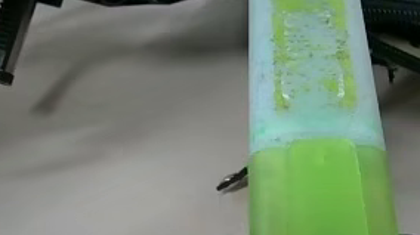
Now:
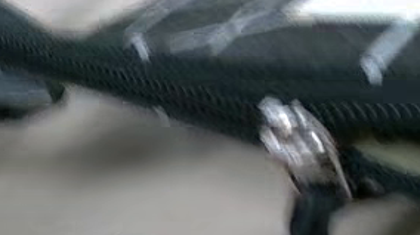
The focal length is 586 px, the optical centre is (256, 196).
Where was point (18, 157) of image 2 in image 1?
[115, 50]
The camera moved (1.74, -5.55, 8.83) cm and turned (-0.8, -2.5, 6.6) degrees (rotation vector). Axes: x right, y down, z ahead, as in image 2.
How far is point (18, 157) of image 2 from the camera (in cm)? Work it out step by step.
Match in image 1: (115, 50)
Lens distortion: small
With the camera's turn undone = (115, 50) rotated by (0.8, 2.5, -6.6) degrees = (125, 58)
Shift in x = 125 - 18 = 107 px
Pixels from centre = 125 - 256 = -131 px
Depth = (focal length × move right - pixels from centre × move ahead) / shift = (586 × 1.74 - (-131) × 8.83) / 107 = (1019.64 - (-1156.73)) / 107 = 2176.37 / 107 = 20.3 cm
